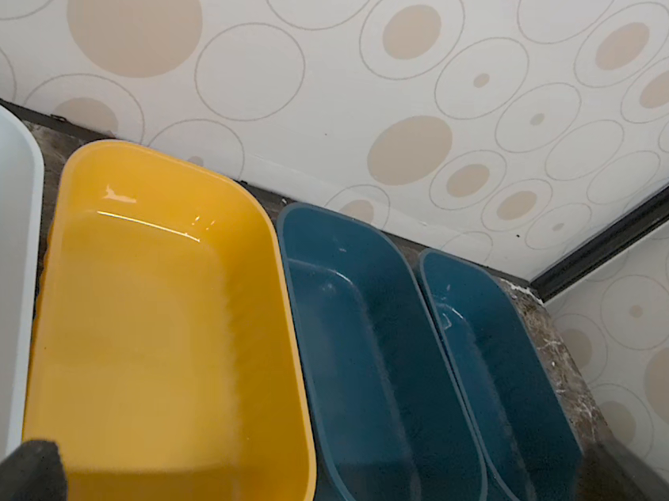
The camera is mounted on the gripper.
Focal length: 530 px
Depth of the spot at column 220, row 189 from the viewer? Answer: Estimated at 16.6 inches.
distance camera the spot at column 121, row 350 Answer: Estimated at 14.1 inches.
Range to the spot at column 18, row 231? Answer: It's about 11.7 inches away.
